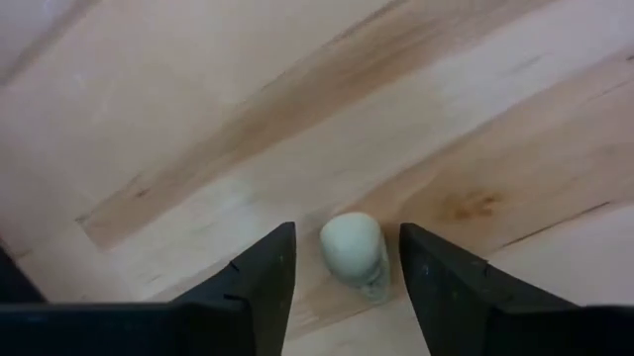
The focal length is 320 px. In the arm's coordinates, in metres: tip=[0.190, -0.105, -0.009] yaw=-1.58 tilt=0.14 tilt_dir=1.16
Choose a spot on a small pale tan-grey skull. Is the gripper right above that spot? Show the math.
Small pale tan-grey skull: pixel (356, 250)
Going straight down, the gripper lands at: (349, 236)
Error right in the picture ≈ 0.003 m
Error up in the picture ≈ -0.001 m
Picture right, in the arm's axes = (cos(yaw), sin(yaw)) = (cos(-1.58), sin(-1.58)) = (-0.009, -1.000)
Picture up, in the arm's axes = (-sin(yaw), cos(yaw)) = (1.000, -0.009)
Move = error right * picture right + error up * picture up = 0.003 * (-0.009, -1.000) + (-0.001) * (1.000, -0.009) = (-0.001, -0.003) m
Target = tip + move = (0.190, -0.105) + (-0.001, -0.003) = (0.189, -0.108) m
Distance to move = sqrt((-0.001)^2 + (-0.003)^2) = 0.003 m
Lined up (within 0.02 m)? 0.003 < 0.02, so yes
